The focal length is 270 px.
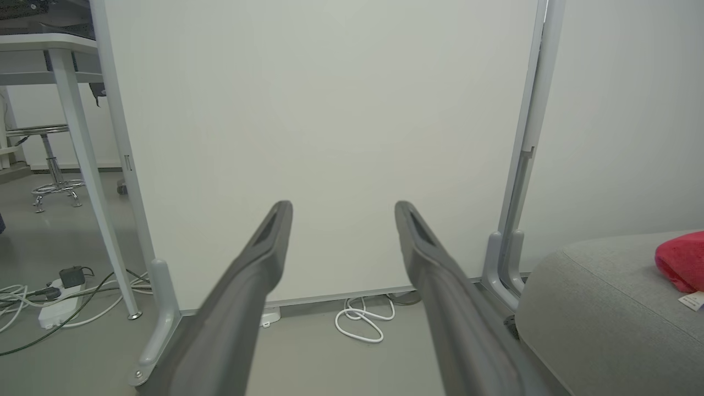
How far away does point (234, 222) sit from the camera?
678 mm

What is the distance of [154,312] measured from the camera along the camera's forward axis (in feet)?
2.71

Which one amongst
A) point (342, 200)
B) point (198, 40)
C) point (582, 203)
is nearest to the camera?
point (198, 40)

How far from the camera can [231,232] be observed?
2.250 ft

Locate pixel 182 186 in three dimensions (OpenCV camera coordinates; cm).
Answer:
(-40.2, -1.2, 63.0)

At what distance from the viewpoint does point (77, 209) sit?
5.571 ft

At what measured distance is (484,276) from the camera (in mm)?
872

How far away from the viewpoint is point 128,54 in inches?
20.82

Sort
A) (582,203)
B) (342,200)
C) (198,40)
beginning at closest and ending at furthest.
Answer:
(198,40)
(342,200)
(582,203)

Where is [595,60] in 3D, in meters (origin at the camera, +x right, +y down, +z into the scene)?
(0.658, -0.354, 0.693)

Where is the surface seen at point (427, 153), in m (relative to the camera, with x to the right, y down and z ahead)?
(0.198, -0.099, 0.708)

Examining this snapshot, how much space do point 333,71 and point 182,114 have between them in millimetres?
348

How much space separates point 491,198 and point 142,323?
3.647ft

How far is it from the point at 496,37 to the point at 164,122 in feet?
2.63

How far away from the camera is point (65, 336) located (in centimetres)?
71.9

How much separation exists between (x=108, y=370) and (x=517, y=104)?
1.26 meters

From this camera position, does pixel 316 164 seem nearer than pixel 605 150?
Yes

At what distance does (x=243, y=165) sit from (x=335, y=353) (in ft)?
1.76

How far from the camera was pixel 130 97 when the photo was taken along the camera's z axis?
0.55m

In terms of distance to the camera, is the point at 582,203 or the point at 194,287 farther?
the point at 582,203

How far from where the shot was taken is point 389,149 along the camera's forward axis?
0.69m

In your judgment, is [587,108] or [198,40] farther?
[587,108]

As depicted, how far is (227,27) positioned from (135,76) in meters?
0.22
